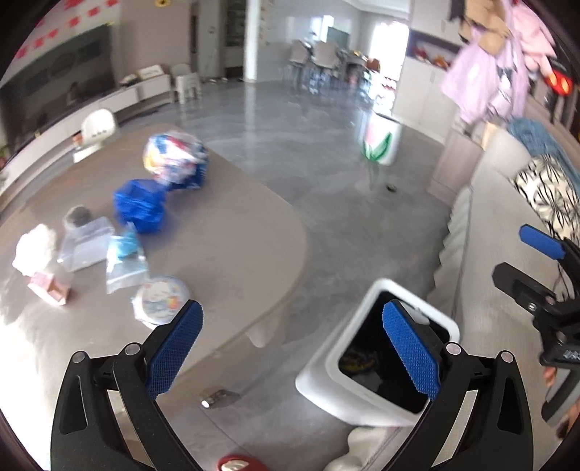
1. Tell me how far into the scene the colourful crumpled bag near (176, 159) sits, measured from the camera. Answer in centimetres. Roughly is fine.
About 27 centimetres from the camera.
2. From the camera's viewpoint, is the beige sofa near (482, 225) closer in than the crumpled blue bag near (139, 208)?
no
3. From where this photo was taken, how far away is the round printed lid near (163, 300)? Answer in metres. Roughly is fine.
Maybe 0.17 metres.
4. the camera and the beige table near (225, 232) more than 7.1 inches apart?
yes
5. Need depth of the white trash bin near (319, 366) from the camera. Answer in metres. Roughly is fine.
Roughly 0.31 metres from the viewpoint.
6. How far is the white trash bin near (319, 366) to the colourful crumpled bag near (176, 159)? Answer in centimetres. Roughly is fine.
~37 centimetres
